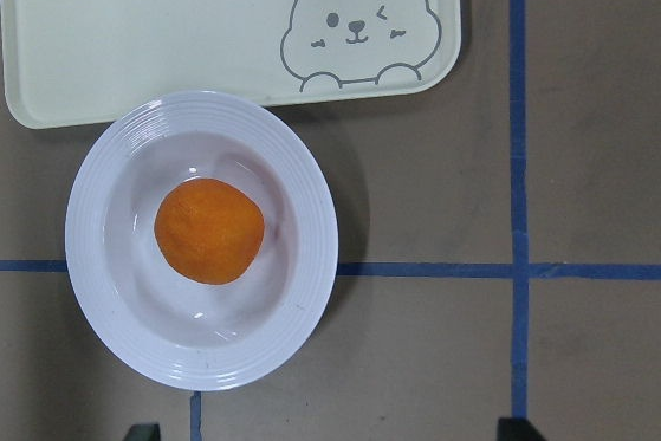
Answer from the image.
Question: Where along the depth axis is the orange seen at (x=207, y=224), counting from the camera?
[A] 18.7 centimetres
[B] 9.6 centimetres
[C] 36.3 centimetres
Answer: C

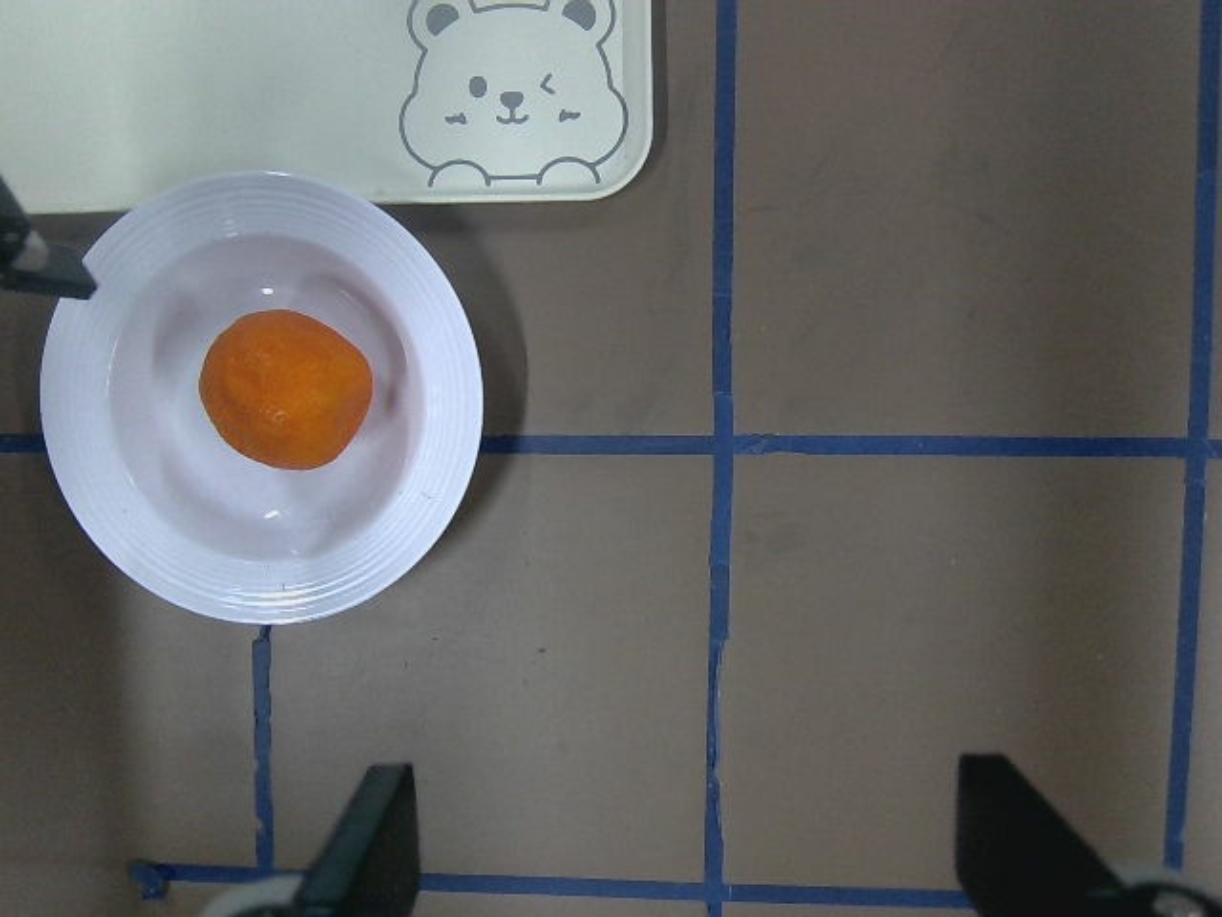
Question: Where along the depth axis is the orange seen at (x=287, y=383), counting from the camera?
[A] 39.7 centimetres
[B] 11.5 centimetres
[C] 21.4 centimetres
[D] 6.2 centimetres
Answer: A

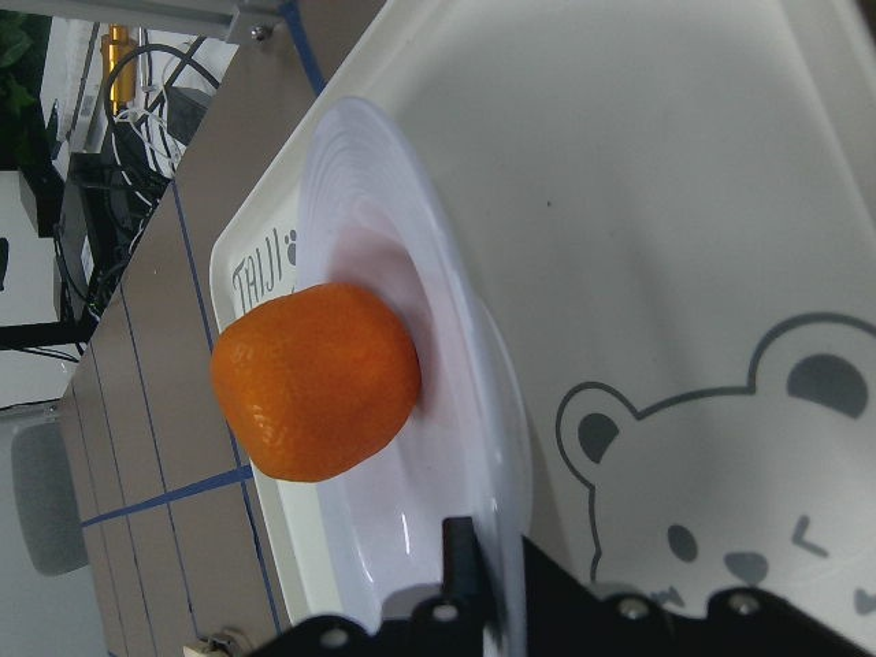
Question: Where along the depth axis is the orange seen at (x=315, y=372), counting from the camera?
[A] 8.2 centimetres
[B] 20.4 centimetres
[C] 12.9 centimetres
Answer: B

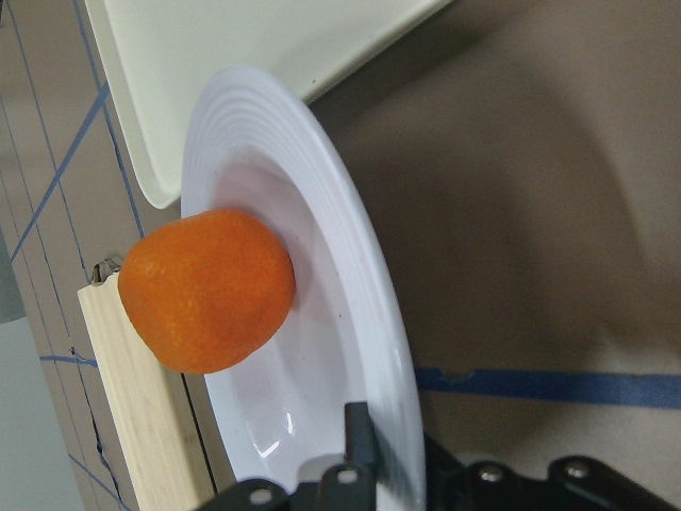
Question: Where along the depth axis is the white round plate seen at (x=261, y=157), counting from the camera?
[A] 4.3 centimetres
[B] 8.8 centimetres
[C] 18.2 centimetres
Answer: C

